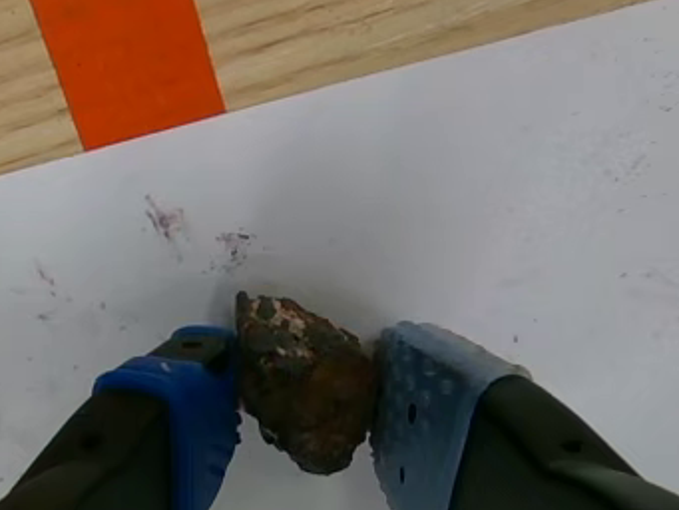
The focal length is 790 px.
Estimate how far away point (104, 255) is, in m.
0.11
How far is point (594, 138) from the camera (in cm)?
10.2
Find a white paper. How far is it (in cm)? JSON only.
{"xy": [632, 170], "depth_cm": 10.3}
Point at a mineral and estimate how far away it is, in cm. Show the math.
Location: (297, 379)
Opposite edges: (237, 383), (375, 383)
Apparent size = 375 - 237 = 138 px
Real size ≈ 2.0 cm
Depth = focal length × real size / apparent size = 790 × 2.0 / 138 = 11.4 cm
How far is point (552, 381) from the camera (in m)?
0.12
